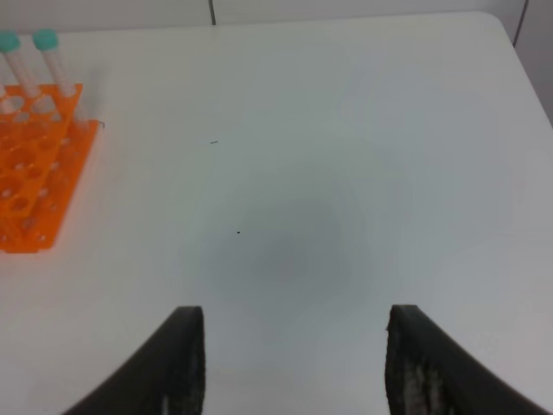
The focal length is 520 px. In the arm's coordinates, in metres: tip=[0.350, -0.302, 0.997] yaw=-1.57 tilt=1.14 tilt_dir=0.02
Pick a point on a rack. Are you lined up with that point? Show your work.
Rack: pixel (34, 191)
Spot straight below the gripper: below the image
Gap right in the image ~ -0.199 m
Gap up in the image ~ 0.251 m
Image right, in the arm's axes = (cos(yaw), sin(yaw)) = (cos(-1.57), sin(-1.57)) = (0.001, -1.000)
Image up, in the arm's axes = (-sin(yaw), cos(yaw)) = (1.000, 0.001)
Move = gap right * image right + gap up * image up = -0.199 * (0.001, -1.000) + 0.251 * (1.000, 0.001) = (0.251, 0.199) m
Target = tip + move = (0.350, -0.302) + (0.251, 0.199) = (0.601, -0.103) m
Length of the move = sqrt(0.251**2 + 0.199**2) = 0.320 m
Lined up (within 0.02 m)? 0.320 >= 0.02, so no
